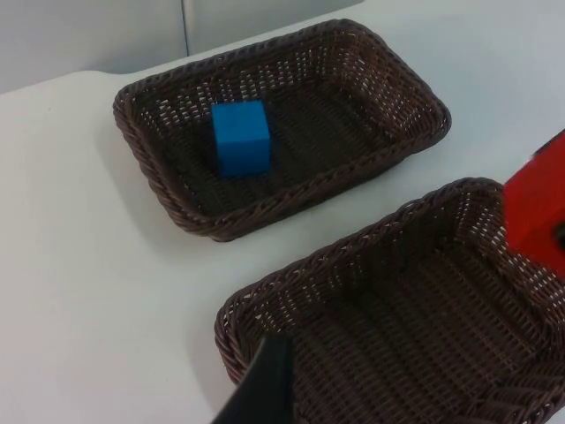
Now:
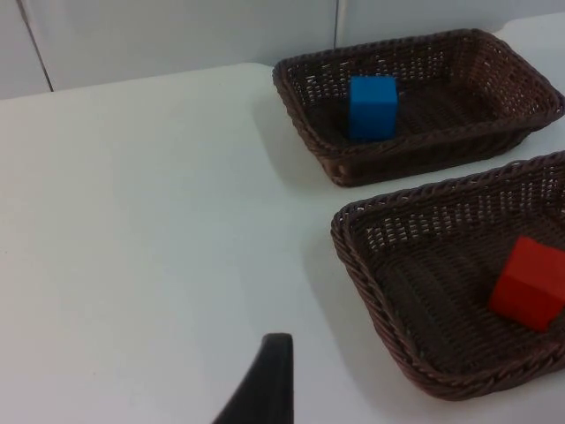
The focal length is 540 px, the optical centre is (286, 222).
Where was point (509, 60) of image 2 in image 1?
[385, 59]
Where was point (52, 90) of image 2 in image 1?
out of view
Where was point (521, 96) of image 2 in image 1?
[401, 103]
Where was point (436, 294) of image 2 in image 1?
[340, 376]
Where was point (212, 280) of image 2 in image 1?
[79, 408]
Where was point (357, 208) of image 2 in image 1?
[243, 298]
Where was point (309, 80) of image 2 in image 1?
[162, 107]
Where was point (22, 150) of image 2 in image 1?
out of view
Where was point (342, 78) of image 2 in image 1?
[201, 97]
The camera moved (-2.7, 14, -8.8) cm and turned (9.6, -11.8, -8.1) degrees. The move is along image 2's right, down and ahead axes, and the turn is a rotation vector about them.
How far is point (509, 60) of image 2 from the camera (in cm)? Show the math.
In image 1: (385, 59)
Lens distortion: small
With the camera's turn undone = (385, 59) rotated by (-9.6, 11.8, 8.1) degrees = (517, 170)
Parallax in y = 170 - 60 = 110 px
Pixels from centre = 170 - 222 = -52 px
Depth = (focal length * move down - pixels from centre * move ahead) / parallax = (540 * 14 - (-52) * (-8.8)) / 110 = (7560 - 457.6) / 110 = 7102.4 / 110 = 64.6 cm
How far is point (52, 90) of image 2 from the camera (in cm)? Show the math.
In image 1: out of view, so can't triangulate
Depth by eye ~ 71.3 cm
